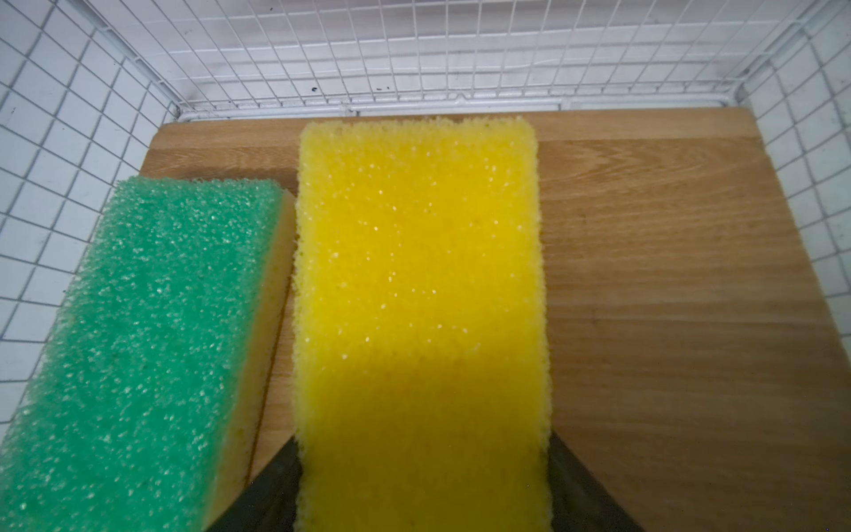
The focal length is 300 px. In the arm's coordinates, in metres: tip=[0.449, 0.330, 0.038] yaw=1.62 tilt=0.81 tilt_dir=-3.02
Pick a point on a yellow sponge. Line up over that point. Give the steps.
Yellow sponge: pixel (421, 355)
Where the gripper would land: (421, 432)
Gap right in the picture ≈ 0.003 m
Gap up in the picture ≈ 0.020 m
Picture right, in the arm's axes = (cos(yaw), sin(yaw)) = (cos(1.62), sin(1.62)) = (-0.049, 0.999)
Picture up, in the arm's axes = (-sin(yaw), cos(yaw)) = (-0.999, -0.049)
Move = gap right × picture right + gap up × picture up = 0.003 × (-0.049, 0.999) + 0.020 × (-0.999, -0.049) = (-0.020, 0.002) m
Goal = tip + move = (0.449, 0.330) + (-0.020, 0.002) = (0.429, 0.332) m
Distance to move = √((-0.020)² + 0.002²) = 0.02010 m
Lined up before the move (within 0.02 m)? 0.02010 ≥ 0.02, so no
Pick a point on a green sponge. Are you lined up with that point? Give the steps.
Green sponge: pixel (131, 433)
Where the gripper would land: (421, 432)
Gap right in the picture ≈ -0.088 m
Gap up in the picture ≈ 0.000 m
Picture right, in the arm's axes = (cos(yaw), sin(yaw)) = (cos(1.62), sin(1.62)) = (-0.049, 0.999)
Picture up, in the arm's axes = (-sin(yaw), cos(yaw)) = (-0.999, -0.049)
Move = gap right × picture right + gap up × picture up = -0.088 × (-0.049, 0.999) + 0.000 × (-0.999, -0.049) = (0.004, -0.088) m
Goal = tip + move = (0.449, 0.330) + (0.004, -0.088) = (0.453, 0.242) m
Distance to move = √(0.004² + (-0.088)²) = 0.088 m
Lined up (within 0.02 m)? 0.088 ≥ 0.02, so no
